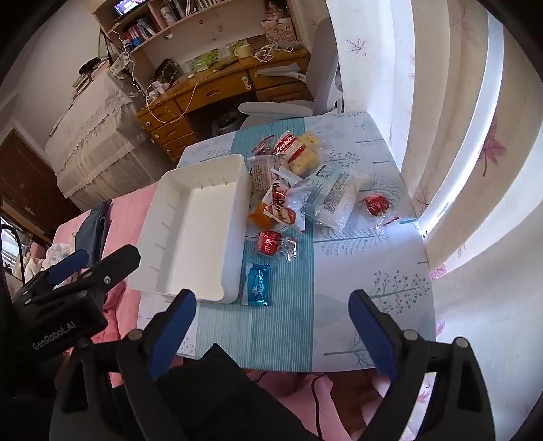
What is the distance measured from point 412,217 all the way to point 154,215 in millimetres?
605

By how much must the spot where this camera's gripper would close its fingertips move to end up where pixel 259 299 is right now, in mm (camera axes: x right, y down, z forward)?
(-25, 85, 242)

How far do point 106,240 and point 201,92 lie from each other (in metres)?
1.01

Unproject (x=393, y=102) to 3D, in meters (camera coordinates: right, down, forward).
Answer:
(0.290, -0.314, 0.361)

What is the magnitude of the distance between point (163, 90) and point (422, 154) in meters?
1.62

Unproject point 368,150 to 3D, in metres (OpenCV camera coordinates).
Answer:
(0.250, -0.219, 0.473)

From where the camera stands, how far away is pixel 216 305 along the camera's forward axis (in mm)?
395

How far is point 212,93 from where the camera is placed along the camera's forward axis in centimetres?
102.0

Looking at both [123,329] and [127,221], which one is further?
[127,221]

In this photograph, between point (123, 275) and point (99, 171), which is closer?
point (123, 275)

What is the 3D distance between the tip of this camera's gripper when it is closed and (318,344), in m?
0.26

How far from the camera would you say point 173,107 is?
1.07m

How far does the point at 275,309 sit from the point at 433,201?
1.155 feet

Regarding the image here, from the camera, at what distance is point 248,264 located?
41.2 cm

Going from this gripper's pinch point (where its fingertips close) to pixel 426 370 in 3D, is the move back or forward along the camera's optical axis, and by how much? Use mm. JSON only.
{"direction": "back", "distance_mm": 78}

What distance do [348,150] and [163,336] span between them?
1.802 ft

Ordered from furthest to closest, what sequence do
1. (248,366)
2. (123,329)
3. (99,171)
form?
(99,171), (123,329), (248,366)

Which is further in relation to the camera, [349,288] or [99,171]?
[99,171]

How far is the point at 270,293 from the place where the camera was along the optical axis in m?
0.38

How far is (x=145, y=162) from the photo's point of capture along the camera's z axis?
1.36 metres

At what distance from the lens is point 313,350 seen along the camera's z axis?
31.5cm

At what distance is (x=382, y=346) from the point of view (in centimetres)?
7.4

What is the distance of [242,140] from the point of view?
2.014 ft

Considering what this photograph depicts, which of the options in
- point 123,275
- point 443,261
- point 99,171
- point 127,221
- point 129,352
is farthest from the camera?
point 99,171

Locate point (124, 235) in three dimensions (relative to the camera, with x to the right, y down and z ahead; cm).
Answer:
(-69.1, 1.0, 79.1)

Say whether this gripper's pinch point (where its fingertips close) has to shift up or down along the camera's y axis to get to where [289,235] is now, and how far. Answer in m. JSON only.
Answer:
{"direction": "up", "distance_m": 0.033}

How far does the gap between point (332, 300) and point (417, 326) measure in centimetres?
17.4
